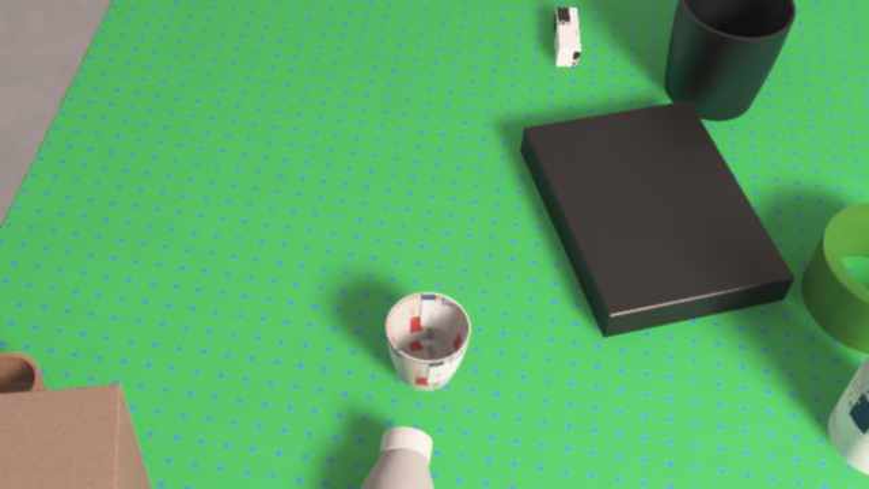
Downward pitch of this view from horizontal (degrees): 51
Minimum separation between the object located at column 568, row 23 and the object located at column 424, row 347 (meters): 0.286
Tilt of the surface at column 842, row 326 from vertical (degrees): 0
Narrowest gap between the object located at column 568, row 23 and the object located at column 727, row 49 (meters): 0.068
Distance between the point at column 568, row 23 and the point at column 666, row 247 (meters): 0.245
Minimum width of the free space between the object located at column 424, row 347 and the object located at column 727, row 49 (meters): 0.287
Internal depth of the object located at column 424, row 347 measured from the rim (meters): 0.042
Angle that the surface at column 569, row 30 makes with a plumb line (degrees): 90
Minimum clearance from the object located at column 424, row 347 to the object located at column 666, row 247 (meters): 0.097
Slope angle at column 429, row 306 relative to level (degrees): 83
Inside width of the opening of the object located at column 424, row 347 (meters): 0.050
